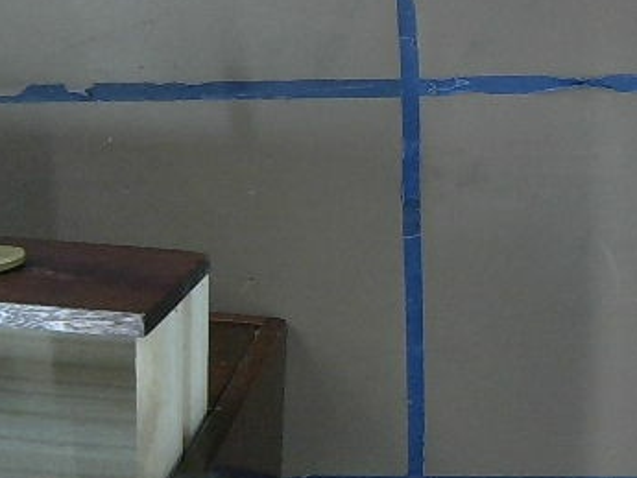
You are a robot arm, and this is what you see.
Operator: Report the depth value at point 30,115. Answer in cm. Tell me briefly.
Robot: Point 30,115 sits about 52.8 centimeters away.
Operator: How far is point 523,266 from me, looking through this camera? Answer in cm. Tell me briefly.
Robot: 49.8 centimeters or so.
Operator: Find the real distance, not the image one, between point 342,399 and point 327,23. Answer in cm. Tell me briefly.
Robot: Around 23.7 centimeters.
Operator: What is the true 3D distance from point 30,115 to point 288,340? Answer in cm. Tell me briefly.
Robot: Around 20.6 centimeters.
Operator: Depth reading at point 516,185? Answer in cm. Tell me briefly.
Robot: About 48.1 centimeters.
